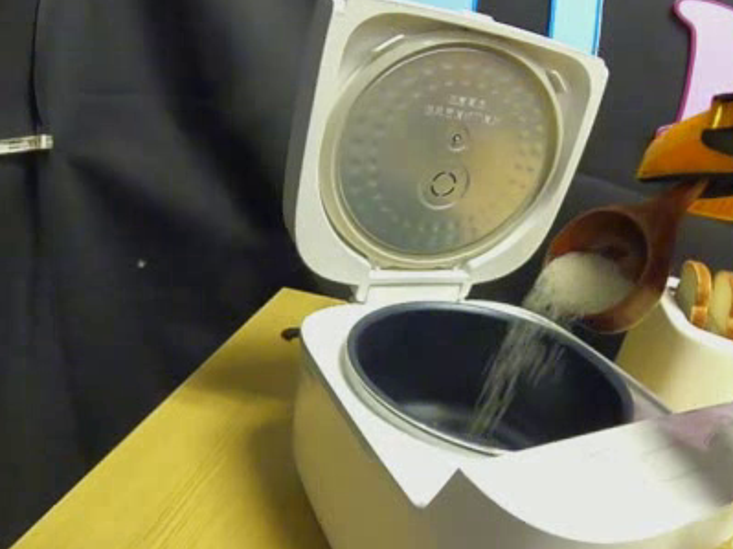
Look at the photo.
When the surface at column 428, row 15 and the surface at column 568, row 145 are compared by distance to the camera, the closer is the surface at column 428, row 15.
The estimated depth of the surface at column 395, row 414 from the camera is three hundred sixteen millimetres.
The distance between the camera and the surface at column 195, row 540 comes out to three hundred fifty-nine millimetres.
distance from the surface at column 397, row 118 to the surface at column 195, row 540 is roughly three hundred sixty-three millimetres
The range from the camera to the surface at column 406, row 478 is two hundred sixty-eight millimetres.
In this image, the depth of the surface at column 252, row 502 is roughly four hundred eleven millimetres.
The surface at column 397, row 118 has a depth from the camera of three hundred ninety-two millimetres.
